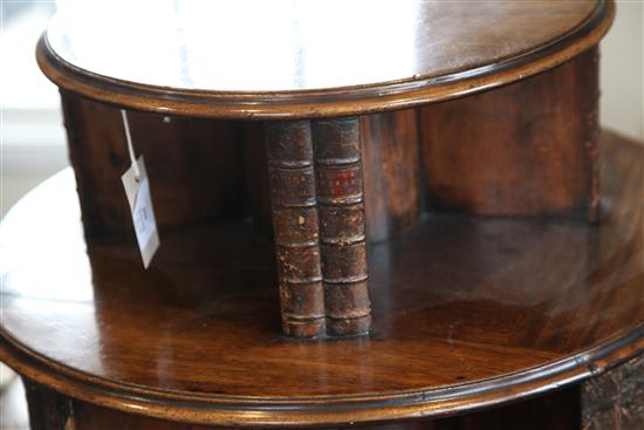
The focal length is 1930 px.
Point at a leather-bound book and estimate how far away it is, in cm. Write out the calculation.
Location: (341, 226)
Edges: (334, 121), (348, 334)
Size in the image = sqrt((348 - 334)^2 + (334 - 121)^2) = 213 px
Real size ≈ 18.8 cm
Depth = focal length * real size / size in the image = 1930 * 18.8 / 213 = 170.3 cm
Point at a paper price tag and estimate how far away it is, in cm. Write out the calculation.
Location: (142, 211)
Edges: (138, 158), (146, 267)
Size in the image = sqrt((146 - 138)^2 + (267 - 158)^2) = 109 px
Real size ≈ 10.6 cm
Depth = focal length * real size / size in the image = 1930 * 10.6 / 109 = 187.7 cm
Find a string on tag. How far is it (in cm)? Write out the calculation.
Location: (130, 144)
Edges: (122, 109), (138, 181)
Size in the image = sqrt((138 - 122)^2 + (181 - 109)^2) = 74 px
Real size ≈ 7.1 cm
Depth = focal length * real size / size in the image = 1930 * 7.1 / 74 = 185.2 cm
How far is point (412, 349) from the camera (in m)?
1.73
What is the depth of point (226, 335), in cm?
177.9
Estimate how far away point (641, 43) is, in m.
2.25
